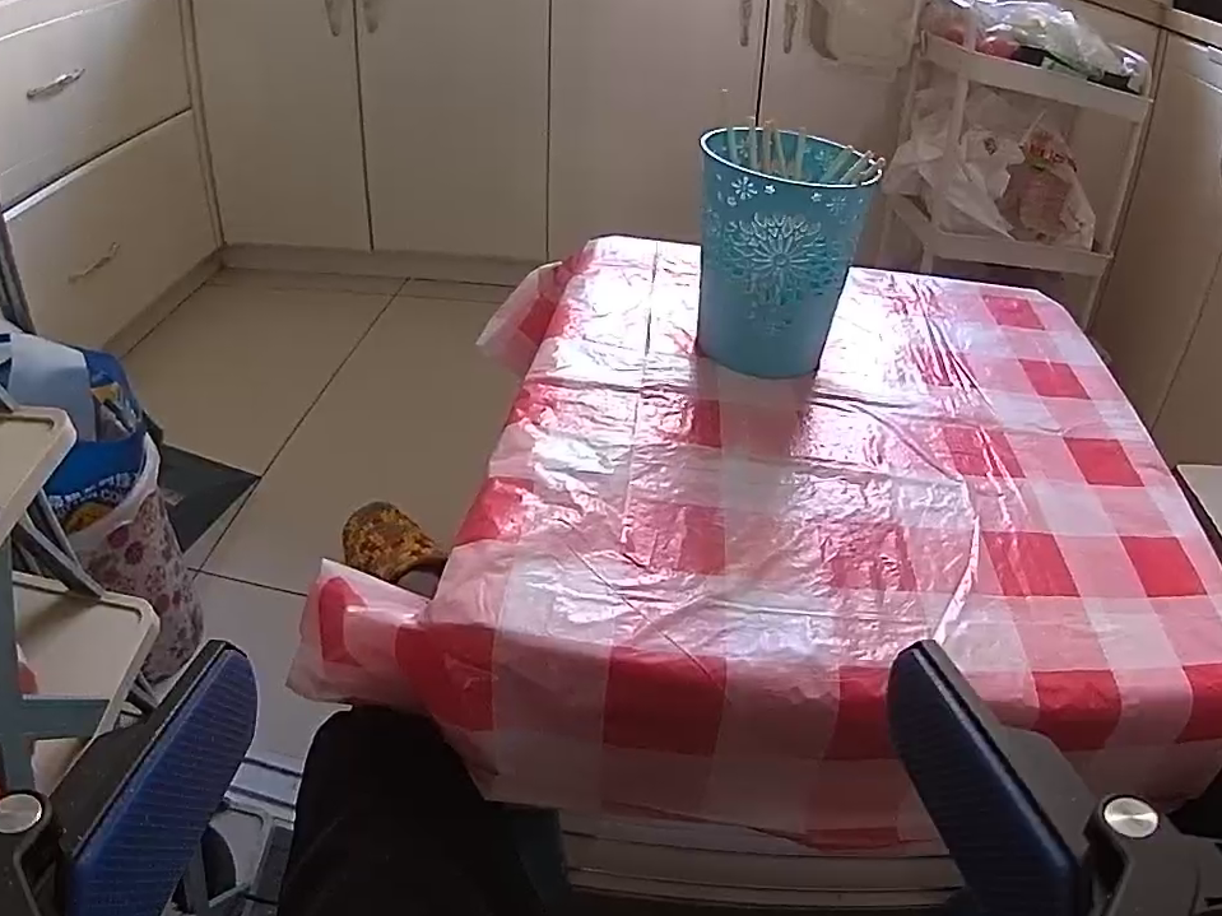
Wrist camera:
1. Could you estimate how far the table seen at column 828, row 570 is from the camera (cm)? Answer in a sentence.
The depth at the table seen at column 828, row 570 is 41 cm.
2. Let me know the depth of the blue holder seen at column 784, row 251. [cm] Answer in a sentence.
In this image, the depth of the blue holder seen at column 784, row 251 is roughly 51 cm.
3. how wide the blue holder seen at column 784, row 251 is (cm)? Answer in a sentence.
Edge to edge, the blue holder seen at column 784, row 251 spans 11 cm.
